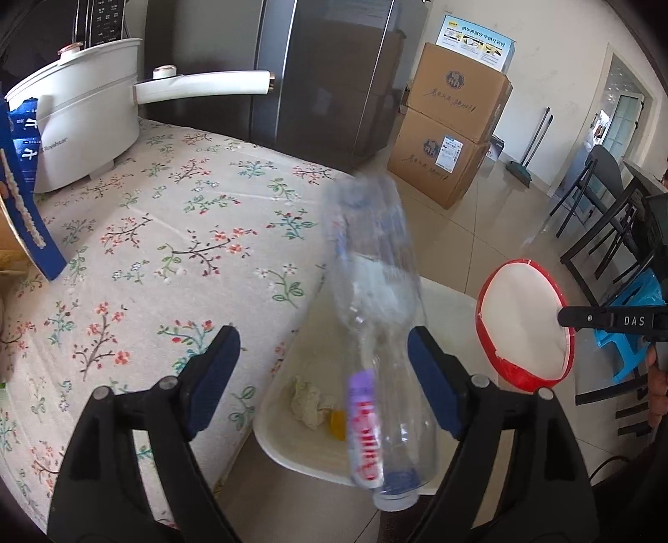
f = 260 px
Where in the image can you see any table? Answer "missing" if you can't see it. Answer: (x=166, y=250)
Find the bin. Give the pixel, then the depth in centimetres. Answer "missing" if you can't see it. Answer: (x=442, y=292), 27.3 cm
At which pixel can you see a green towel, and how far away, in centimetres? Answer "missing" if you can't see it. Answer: missing
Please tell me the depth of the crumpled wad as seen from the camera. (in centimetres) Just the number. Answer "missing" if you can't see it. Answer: 36.3
